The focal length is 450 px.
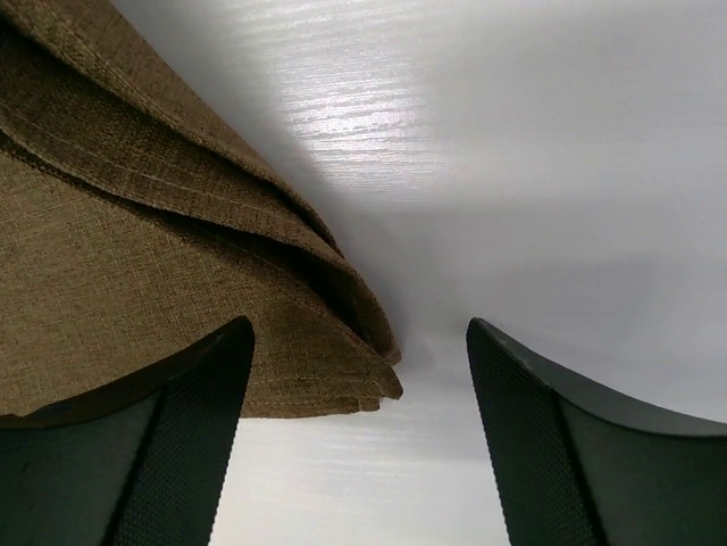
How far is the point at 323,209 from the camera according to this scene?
0.147 m

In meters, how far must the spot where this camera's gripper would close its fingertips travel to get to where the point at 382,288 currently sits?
0.016

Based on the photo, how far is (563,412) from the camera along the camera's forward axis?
0.254 ft

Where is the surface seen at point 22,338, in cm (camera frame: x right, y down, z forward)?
(-14.3, 2.7, 18.3)

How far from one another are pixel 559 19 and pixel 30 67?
0.135m

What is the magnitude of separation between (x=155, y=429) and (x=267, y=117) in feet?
0.323

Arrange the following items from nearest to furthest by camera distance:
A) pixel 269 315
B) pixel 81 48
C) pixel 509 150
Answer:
pixel 81 48
pixel 509 150
pixel 269 315

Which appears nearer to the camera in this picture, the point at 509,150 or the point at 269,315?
the point at 509,150

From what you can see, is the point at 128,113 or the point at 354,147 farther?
the point at 354,147

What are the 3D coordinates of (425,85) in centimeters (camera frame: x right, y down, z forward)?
(1.8, -5.4, 13.0)

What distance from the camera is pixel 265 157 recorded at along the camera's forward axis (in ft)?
0.476

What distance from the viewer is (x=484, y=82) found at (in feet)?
0.415

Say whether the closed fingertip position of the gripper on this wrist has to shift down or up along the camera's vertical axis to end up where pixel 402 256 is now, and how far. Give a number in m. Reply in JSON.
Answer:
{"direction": "up", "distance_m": 0.023}

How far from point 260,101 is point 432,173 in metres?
0.058

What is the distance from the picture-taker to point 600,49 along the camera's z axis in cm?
11.9

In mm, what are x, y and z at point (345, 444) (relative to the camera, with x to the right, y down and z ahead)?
(-8, 68, 177)

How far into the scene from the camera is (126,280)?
0.167 m

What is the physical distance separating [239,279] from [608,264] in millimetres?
120

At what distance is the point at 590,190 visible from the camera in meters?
0.130

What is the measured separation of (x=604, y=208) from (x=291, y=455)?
0.149 meters

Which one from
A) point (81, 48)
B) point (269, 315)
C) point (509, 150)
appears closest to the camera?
point (81, 48)

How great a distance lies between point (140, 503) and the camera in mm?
76

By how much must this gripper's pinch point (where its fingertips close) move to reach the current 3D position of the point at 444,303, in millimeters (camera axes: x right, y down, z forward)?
(30, -8, 1)

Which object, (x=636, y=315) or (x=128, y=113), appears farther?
(x=636, y=315)

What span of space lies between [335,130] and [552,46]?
65 mm

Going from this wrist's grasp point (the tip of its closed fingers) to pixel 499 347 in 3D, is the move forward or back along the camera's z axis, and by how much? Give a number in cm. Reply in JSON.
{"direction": "back", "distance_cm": 3.4}

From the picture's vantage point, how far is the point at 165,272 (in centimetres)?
16.2
